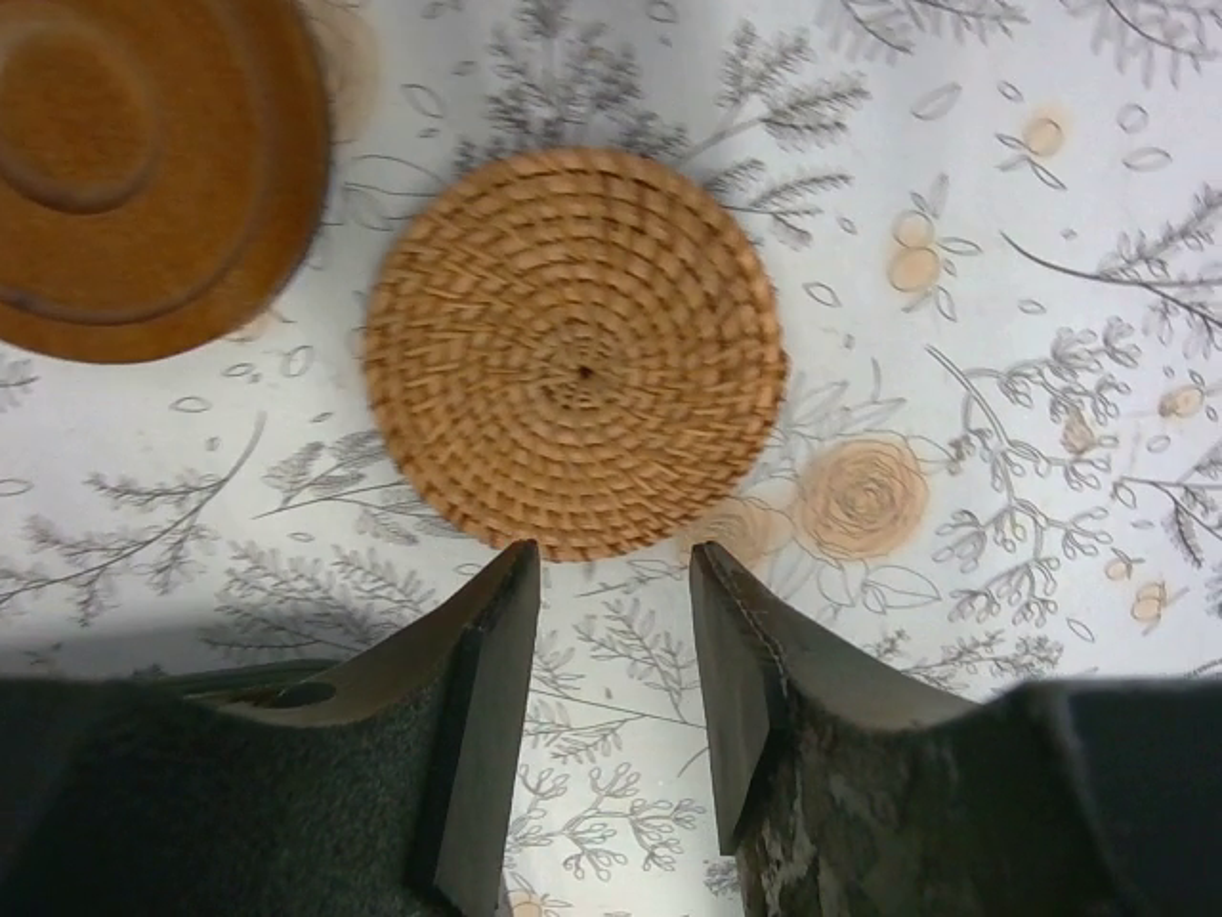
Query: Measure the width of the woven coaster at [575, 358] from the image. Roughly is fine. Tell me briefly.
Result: The span of the woven coaster at [575, 358] from edge to edge is 10 cm.
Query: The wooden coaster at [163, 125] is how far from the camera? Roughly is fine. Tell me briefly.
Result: The camera sees the wooden coaster at [163, 125] at a depth of 16 cm.
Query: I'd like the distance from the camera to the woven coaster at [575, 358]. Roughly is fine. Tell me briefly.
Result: The camera sees the woven coaster at [575, 358] at a depth of 19 cm.
